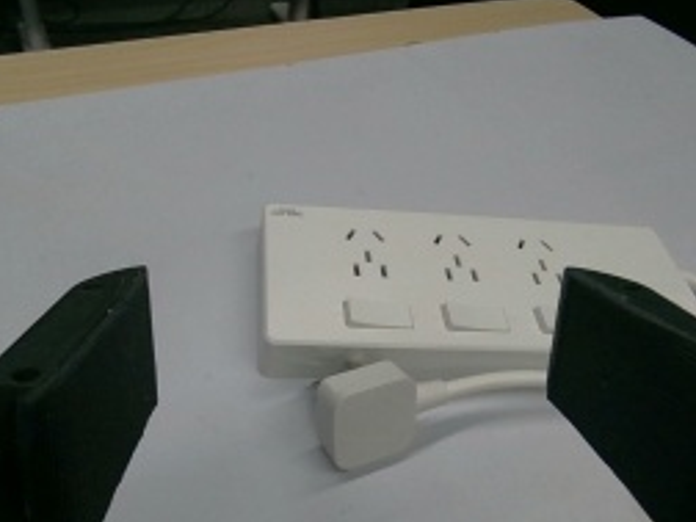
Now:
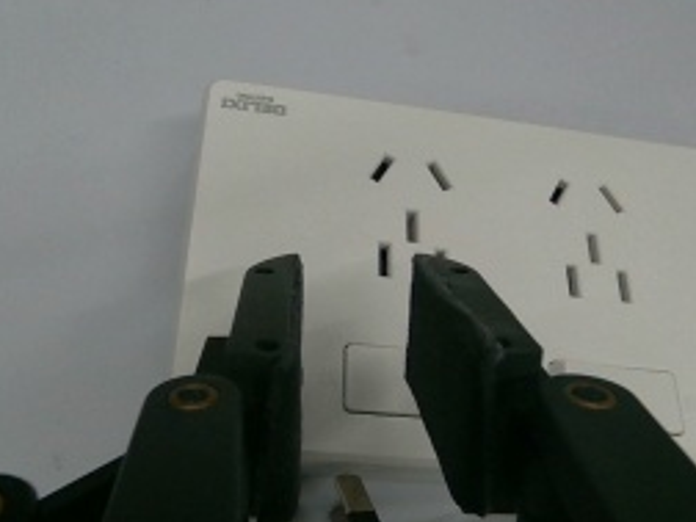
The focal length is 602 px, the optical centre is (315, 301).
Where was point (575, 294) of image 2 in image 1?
[450, 279]
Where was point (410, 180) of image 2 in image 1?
[365, 238]
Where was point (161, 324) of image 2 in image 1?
[248, 318]
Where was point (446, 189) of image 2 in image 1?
[382, 241]
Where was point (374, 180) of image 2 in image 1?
[347, 239]
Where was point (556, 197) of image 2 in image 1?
[437, 241]
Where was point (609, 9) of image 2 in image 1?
[465, 166]
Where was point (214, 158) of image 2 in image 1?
[271, 234]
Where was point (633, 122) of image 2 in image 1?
[485, 218]
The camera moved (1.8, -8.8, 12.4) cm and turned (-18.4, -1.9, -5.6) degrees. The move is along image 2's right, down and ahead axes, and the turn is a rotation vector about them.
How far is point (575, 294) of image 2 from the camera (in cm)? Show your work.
In image 1: (450, 279)
Lens distortion: small
With the camera's turn undone = (450, 279) rotated by (18.4, 1.9, 5.6) degrees = (492, 91)
Shift in y = 91 - 294 = -203 px
Pixels from centre = 91 - 301 = -210 px
Depth = (focal length * move down - pixels from centre * move ahead) / shift = (602 * (-8.8) - (-210) * 12.4) / (-203) = (-5297.6 - (-2604)) / (-203) = -2693.6 / (-203) = 13.3 cm
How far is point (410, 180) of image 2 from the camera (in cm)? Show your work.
In image 1: (365, 238)
Lens distortion: small
With the camera's turn undone = (365, 238) rotated by (18.4, 1.9, 5.6) degrees = (407, 35)
Shift in y = 35 - 180 = -145 px
Pixels from centre = 35 - 301 = -266 px
Depth = (focal length * move down - pixels from centre * move ahead) / shift = (602 * (-8.8) - (-266) * 12.4) / (-145) = (-5297.6 - (-3298.4)) / (-145) = -1999.2 / (-145) = 13.8 cm
